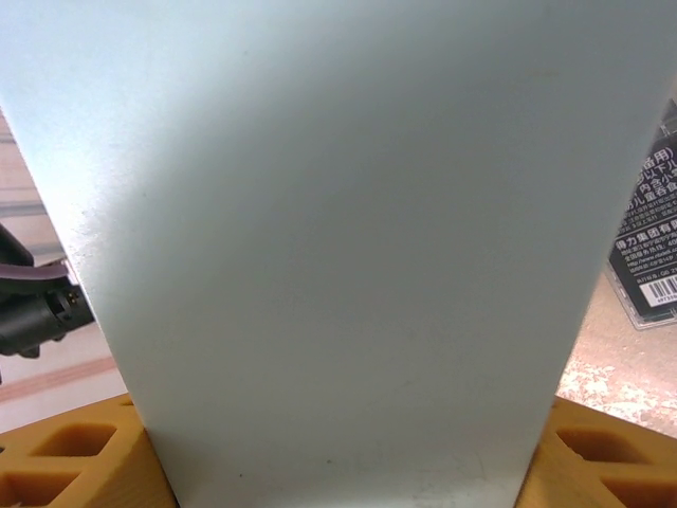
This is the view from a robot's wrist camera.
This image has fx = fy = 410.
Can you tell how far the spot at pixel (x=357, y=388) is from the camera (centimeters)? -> 6.1
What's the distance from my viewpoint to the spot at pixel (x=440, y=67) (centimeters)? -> 4.5
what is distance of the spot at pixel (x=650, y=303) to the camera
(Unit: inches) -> 7.4
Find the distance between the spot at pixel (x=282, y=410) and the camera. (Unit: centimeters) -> 6.3
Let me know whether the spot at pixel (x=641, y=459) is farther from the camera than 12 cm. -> no
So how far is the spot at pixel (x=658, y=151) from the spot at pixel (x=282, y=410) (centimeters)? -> 18.6
